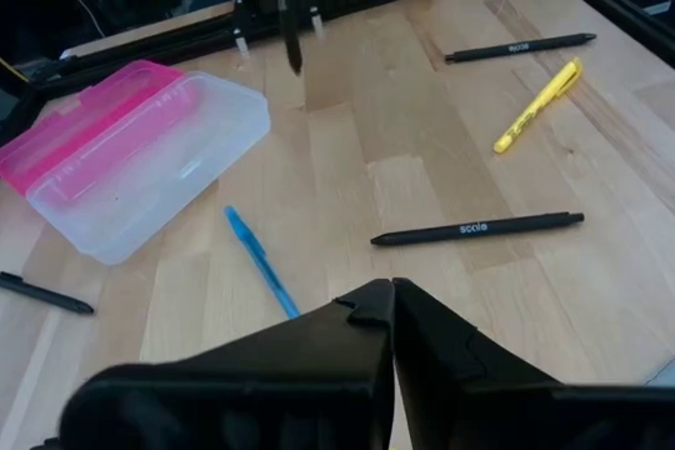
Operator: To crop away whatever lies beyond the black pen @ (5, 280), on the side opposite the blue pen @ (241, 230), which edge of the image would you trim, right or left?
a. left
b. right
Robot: a. left
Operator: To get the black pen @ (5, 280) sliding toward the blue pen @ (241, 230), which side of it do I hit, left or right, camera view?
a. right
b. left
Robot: b. left
